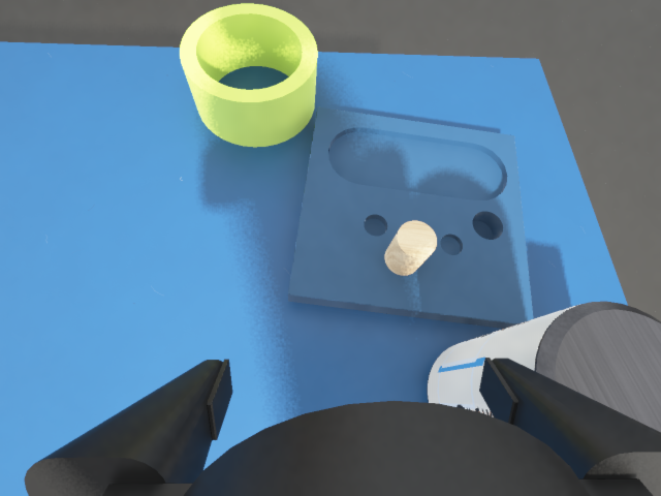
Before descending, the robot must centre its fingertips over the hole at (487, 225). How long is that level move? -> 0.16 metres
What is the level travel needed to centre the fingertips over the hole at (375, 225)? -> 0.11 metres
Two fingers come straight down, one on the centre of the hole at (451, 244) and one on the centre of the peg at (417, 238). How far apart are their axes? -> 0.04 metres
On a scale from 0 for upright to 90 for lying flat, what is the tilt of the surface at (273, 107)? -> 0°
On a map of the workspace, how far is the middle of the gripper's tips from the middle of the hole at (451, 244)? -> 0.12 metres
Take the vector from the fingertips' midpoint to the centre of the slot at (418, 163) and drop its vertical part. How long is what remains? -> 0.17 metres
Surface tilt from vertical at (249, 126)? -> 0°
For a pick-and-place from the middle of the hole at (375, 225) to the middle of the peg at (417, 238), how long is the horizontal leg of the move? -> 0.03 metres
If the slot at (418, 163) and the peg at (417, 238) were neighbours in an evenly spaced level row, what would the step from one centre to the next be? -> 0.08 metres
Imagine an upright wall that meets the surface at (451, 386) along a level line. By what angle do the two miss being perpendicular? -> 90°
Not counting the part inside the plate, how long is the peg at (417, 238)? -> 0.03 metres
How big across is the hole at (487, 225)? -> 0.02 metres
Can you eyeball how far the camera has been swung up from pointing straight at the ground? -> 22°
